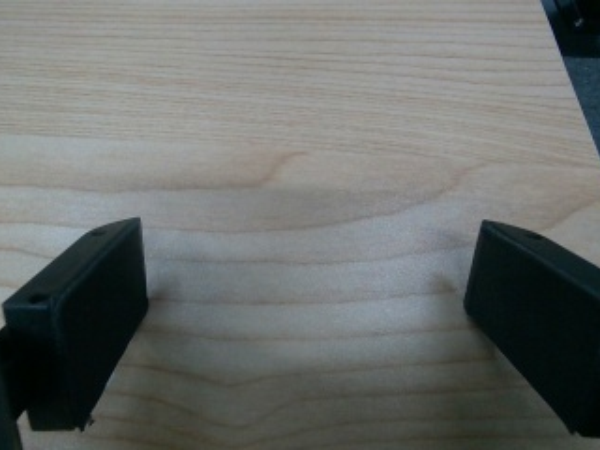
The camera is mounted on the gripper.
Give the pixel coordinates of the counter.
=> (291,141)
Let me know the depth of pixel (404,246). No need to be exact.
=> Approximately 4 inches
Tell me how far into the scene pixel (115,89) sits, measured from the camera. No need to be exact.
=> Approximately 5 inches
